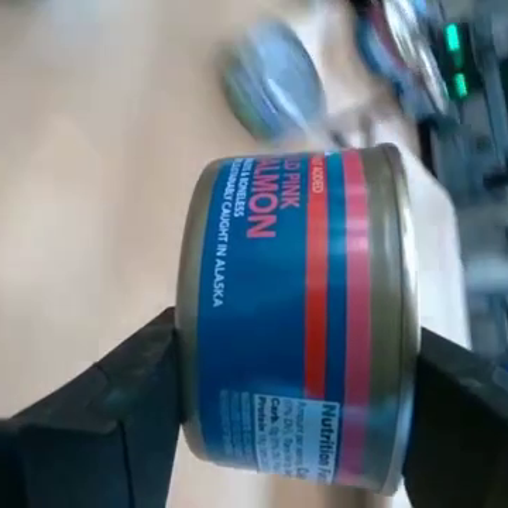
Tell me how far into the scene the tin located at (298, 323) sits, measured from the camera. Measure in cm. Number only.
8.1
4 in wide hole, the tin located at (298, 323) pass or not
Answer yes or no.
Yes
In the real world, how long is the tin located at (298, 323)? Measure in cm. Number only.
6.8
